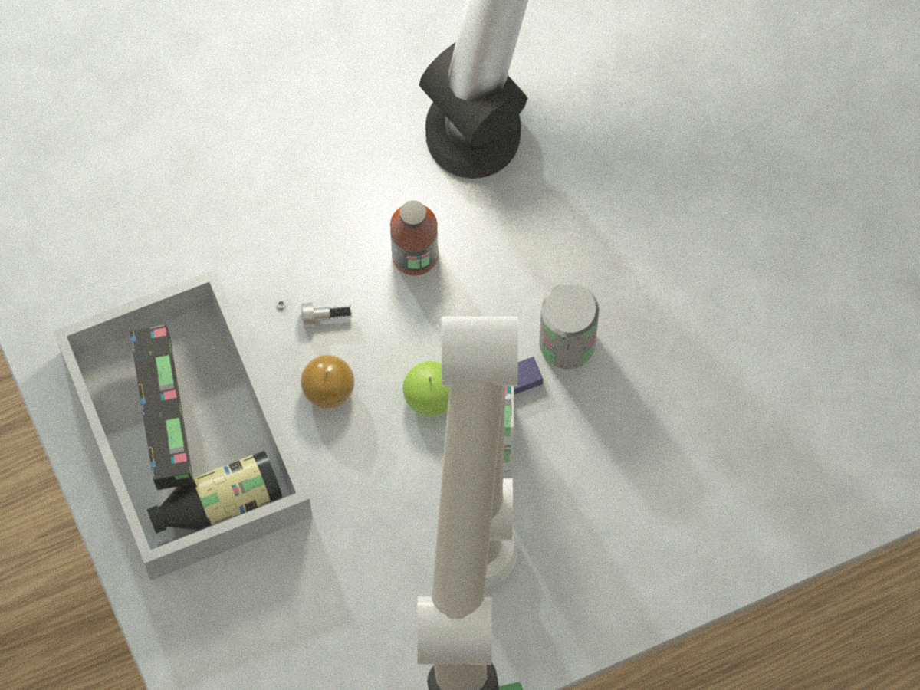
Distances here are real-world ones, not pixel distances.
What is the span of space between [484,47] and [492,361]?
593mm

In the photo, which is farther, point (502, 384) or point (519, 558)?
point (519, 558)

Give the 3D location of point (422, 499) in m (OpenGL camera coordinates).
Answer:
(-0.044, -0.179, -3.841)

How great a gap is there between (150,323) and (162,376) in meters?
0.116

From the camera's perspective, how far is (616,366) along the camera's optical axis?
12.773 feet

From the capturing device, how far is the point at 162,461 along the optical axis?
376.3cm

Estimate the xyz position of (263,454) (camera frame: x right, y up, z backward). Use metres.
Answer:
(-0.225, -0.125, -3.803)

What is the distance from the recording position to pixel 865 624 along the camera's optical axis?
4623 mm

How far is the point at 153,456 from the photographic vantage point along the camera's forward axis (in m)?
3.766

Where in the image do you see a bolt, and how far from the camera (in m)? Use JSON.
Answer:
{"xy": [321, 313], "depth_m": 3.892}

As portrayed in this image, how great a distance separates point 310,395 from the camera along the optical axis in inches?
151.09

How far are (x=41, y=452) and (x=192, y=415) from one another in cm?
88.6

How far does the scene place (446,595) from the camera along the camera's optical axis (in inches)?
130.15

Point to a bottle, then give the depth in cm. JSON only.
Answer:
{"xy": [414, 238], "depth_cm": 383.4}

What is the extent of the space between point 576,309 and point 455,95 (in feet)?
0.938

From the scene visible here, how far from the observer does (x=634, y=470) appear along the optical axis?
385.1cm

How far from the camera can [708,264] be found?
393.5cm

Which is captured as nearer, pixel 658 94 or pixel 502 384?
pixel 502 384

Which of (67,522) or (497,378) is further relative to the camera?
(67,522)
